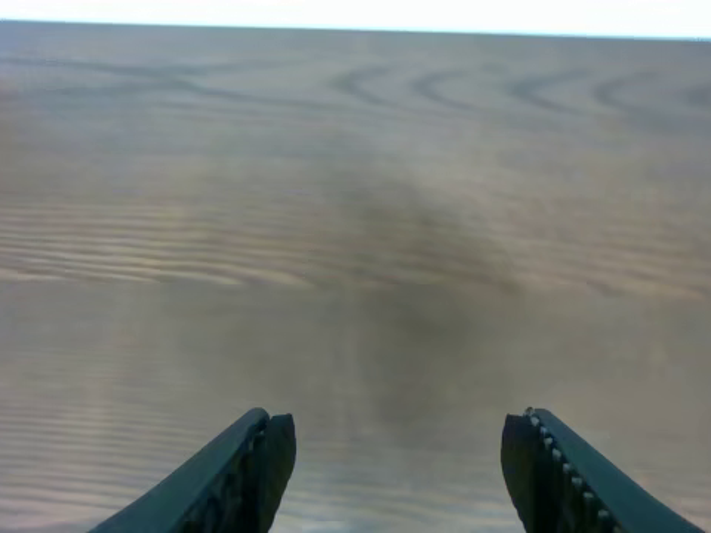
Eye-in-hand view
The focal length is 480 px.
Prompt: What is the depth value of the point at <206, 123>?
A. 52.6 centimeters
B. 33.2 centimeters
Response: A

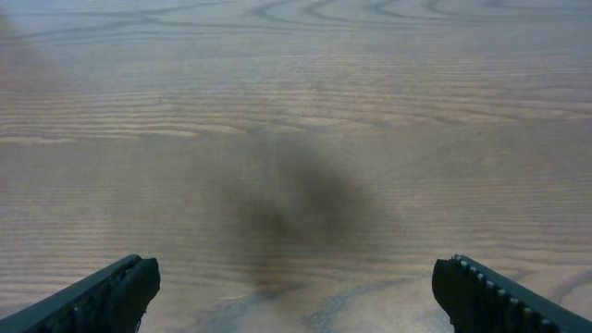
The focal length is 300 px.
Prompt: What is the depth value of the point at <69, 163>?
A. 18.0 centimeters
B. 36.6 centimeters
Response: B

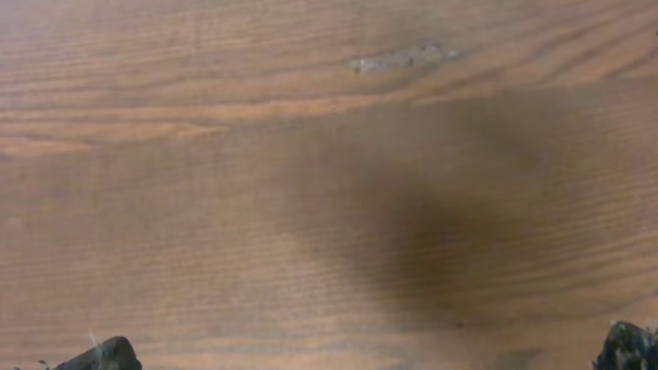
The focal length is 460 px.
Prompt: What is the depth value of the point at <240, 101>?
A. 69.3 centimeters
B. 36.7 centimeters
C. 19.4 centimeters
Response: B

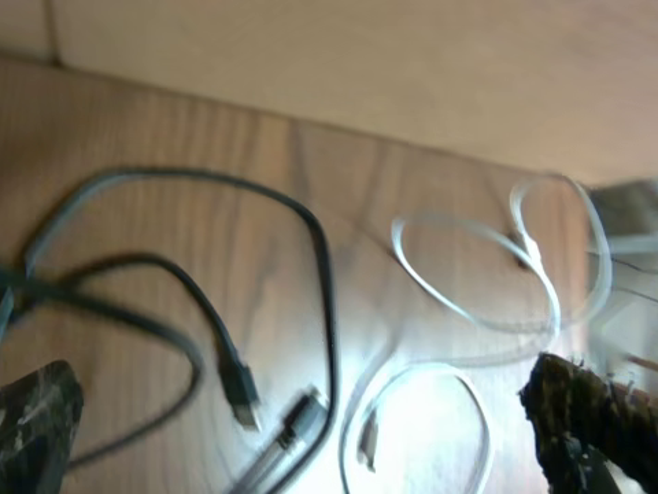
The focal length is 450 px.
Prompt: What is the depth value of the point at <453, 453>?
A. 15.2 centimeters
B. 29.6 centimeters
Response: B

